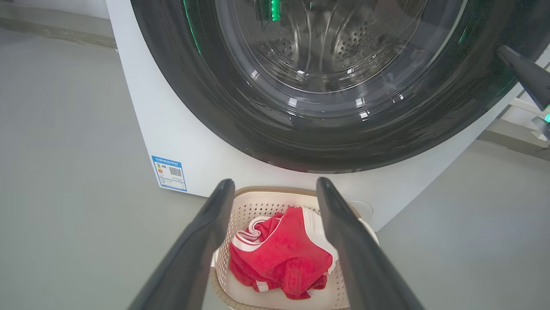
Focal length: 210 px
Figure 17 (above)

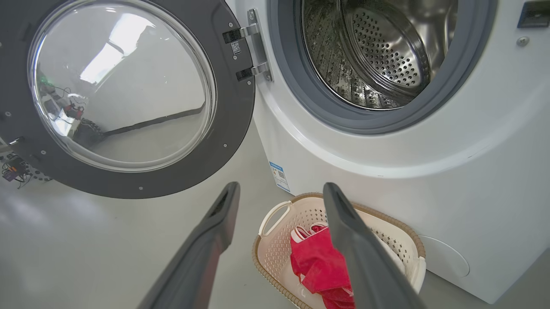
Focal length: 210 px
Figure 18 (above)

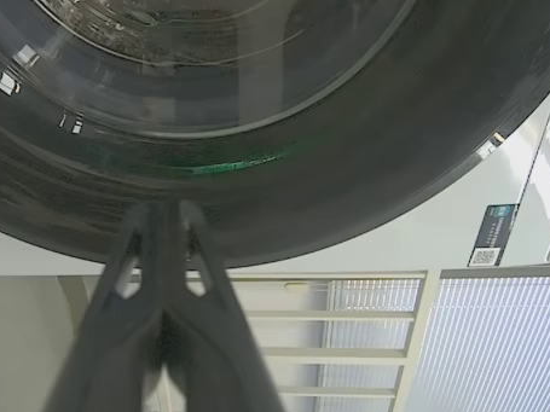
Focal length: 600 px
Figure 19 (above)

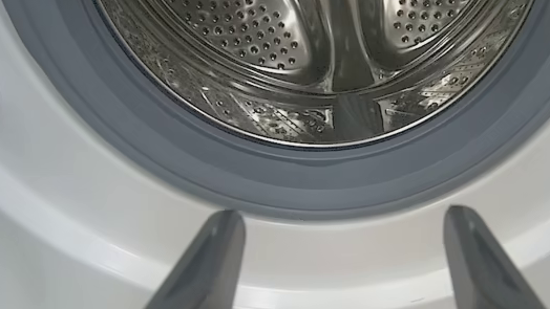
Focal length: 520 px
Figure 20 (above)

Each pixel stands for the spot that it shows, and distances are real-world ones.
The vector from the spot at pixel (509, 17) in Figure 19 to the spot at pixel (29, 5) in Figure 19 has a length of 29.3 centimeters.
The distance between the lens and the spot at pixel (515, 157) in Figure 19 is 45.6 centimeters.
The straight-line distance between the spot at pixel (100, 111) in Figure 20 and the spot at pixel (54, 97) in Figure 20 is 2.8 centimeters.
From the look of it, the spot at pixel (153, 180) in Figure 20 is 36.1 centimeters from the camera.
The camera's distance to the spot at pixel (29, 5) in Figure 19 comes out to 36.4 centimeters.
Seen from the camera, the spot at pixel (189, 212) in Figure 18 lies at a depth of 78.1 centimeters.
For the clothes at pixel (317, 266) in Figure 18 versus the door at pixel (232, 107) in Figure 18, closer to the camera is the clothes.
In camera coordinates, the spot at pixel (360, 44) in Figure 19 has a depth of 37.9 centimeters.
